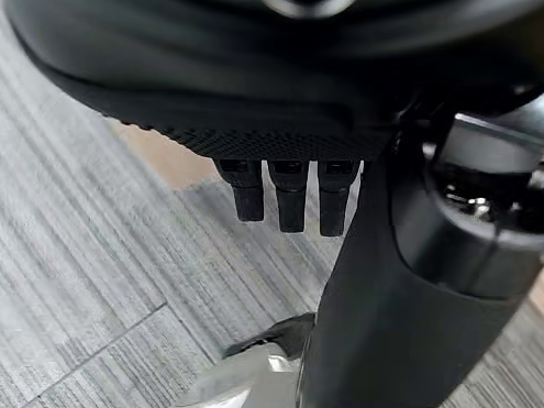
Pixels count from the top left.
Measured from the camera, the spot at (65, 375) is 527mm away.
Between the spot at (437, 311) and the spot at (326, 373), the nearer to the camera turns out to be the spot at (437, 311).
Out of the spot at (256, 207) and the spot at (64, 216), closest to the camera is the spot at (256, 207).
